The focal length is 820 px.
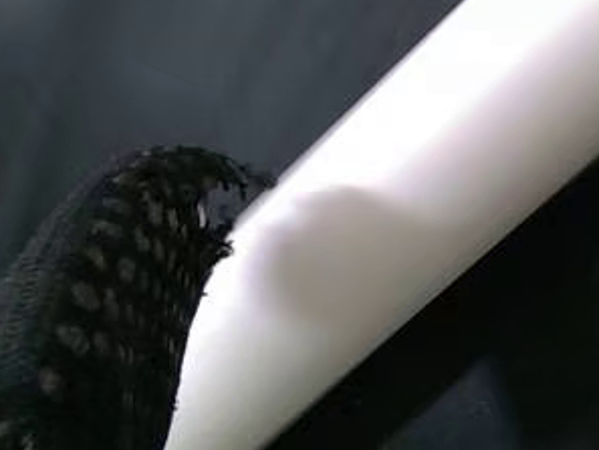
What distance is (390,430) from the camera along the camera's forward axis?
13.9 centimetres

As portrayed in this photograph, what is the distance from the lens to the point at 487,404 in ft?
0.444

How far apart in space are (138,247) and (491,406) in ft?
0.262

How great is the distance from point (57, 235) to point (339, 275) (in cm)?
4.1

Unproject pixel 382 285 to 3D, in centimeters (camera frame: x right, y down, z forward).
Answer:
(1.1, 0.8, 10.8)

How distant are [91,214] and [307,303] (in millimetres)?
38

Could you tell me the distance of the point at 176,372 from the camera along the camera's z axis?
7.7 cm

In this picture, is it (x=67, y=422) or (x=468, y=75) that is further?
(x=468, y=75)

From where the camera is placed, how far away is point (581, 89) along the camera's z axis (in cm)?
9.7

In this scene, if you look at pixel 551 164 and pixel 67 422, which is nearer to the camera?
pixel 67 422

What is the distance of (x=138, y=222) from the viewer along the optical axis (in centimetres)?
7.9

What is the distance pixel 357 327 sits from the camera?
11.2 cm

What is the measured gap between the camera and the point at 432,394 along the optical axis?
13.6 centimetres

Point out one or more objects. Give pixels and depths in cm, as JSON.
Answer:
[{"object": "leg", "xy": [557, 59], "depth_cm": 9.6}]

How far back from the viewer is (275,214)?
0.343 ft

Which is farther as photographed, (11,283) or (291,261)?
(291,261)

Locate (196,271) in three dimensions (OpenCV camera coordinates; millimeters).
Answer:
(-10, 5, 88)

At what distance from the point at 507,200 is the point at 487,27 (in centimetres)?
2.3
